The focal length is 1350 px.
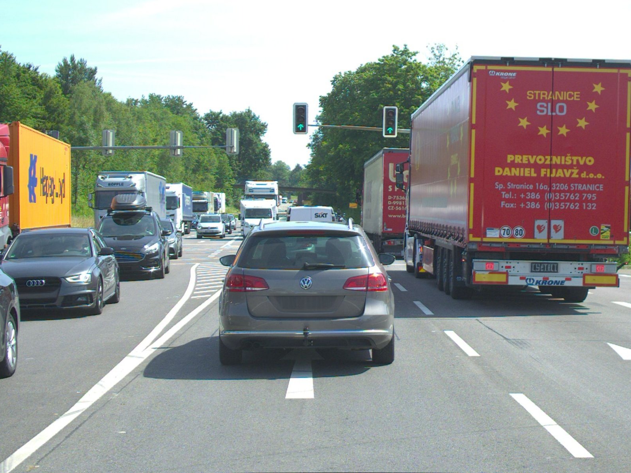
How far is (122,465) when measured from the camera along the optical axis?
27.4 ft

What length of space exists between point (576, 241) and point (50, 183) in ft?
68.8

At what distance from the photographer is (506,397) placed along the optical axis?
1147 cm

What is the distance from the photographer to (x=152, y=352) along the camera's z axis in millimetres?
15196

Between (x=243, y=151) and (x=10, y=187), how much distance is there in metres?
37.7

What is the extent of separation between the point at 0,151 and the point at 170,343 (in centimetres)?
1716

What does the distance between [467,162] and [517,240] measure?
2.81 meters

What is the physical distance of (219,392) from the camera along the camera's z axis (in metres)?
11.7

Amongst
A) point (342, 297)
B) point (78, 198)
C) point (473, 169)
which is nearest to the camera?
point (342, 297)

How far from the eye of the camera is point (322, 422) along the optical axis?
10.1 meters

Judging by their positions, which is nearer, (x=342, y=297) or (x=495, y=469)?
(x=495, y=469)

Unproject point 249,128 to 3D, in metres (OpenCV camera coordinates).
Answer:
(-3.37, -5.54, 69.56)

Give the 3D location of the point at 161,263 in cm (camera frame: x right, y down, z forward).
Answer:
(-378, 65, 3328)

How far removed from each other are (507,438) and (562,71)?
492 inches

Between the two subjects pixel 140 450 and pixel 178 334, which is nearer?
pixel 140 450

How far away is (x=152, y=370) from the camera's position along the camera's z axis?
13511 millimetres

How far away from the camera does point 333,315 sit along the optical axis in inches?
493

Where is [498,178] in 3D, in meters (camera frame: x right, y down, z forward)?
(2.83, -0.89, 20.86)

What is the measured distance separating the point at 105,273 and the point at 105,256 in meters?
0.92

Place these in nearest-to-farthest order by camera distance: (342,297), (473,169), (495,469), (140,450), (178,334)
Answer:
1. (495,469)
2. (140,450)
3. (342,297)
4. (178,334)
5. (473,169)

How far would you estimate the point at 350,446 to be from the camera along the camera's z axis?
29.9 ft

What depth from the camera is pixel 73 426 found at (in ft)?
32.7

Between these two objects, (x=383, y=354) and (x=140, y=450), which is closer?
(x=140, y=450)
